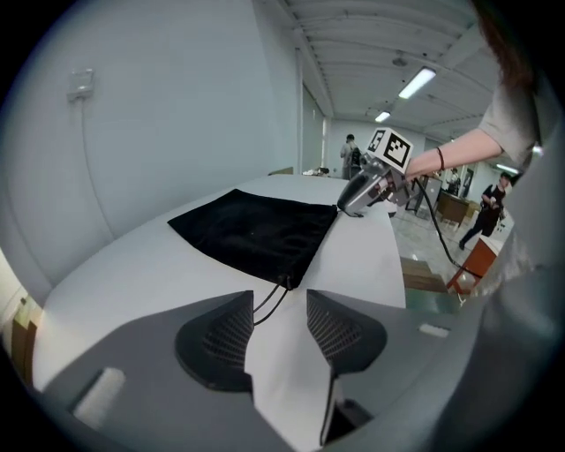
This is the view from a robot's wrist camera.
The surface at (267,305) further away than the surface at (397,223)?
no

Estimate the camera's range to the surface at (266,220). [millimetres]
around 274 millimetres

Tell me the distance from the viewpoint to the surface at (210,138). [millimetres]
around 550 millimetres

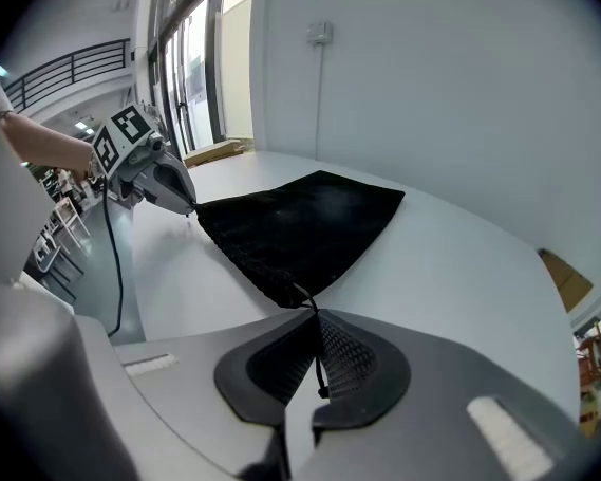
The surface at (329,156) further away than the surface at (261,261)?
yes

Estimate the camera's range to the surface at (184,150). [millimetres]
around 2110 millimetres

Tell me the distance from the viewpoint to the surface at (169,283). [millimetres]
around 171 millimetres

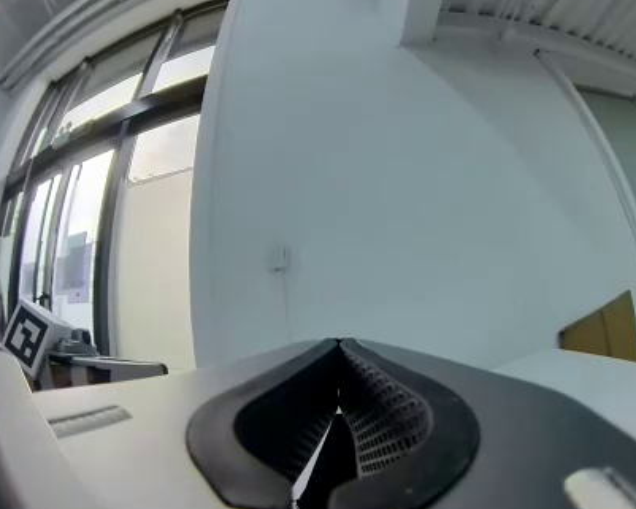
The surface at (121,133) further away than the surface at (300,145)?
yes

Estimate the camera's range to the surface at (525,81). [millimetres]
around 960 millimetres

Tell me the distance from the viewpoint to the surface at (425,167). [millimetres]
around 933 millimetres

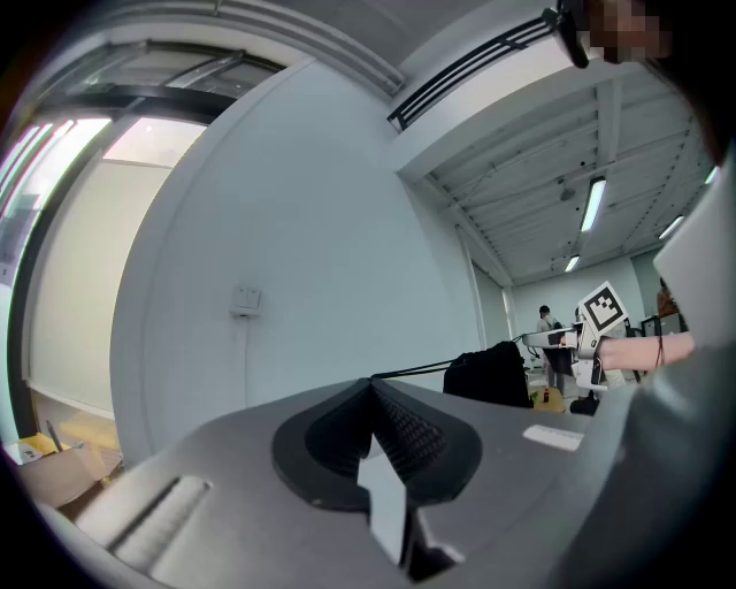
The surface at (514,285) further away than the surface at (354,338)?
yes

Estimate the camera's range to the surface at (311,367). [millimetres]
around 526 millimetres

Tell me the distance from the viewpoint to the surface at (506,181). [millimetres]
around 1467 millimetres

